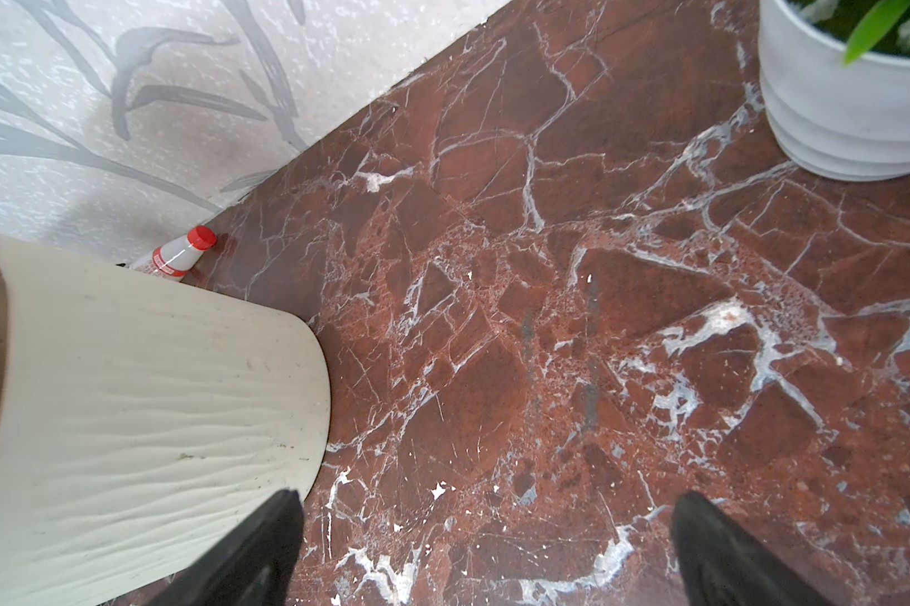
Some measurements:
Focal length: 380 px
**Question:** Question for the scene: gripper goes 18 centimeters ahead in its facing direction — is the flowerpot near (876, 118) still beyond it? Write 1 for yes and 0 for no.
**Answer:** 0

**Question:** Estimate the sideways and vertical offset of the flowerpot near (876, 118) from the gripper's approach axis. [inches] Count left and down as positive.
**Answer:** -6.1, -3.1

